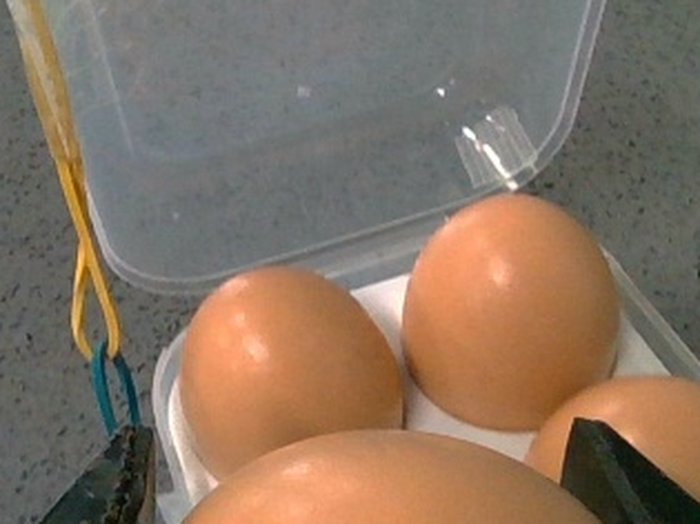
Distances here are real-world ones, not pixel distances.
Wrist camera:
<question>Report the point-to-point distance between the point at (x=276, y=409) and the point at (x=483, y=336).</question>
<answer>about 1.6 inches</answer>
<question>Does the point at (x=276, y=409) sit beyond the 8 inches mark from the camera? Reply YES or NO.</question>
<answer>NO</answer>
<question>How far into the scene is the point at (x=483, y=336), counting from the camera?</question>
<answer>about 6.5 inches</answer>
<question>Find the distance between the point at (x=547, y=278) and the camera.</question>
<answer>about 6.5 inches</answer>
<question>From this vantage point, how far off is the point at (x=296, y=325)?</question>
<answer>about 6.1 inches</answer>
<question>Work out how far the point at (x=465, y=311) is from the camera's viewpoint.</question>
<answer>about 6.5 inches</answer>
<question>depth of the point at (x=663, y=429)</question>
<answer>about 5.4 inches</answer>
<question>What's the camera's distance to the point at (x=50, y=323)?</question>
<answer>about 9.4 inches</answer>
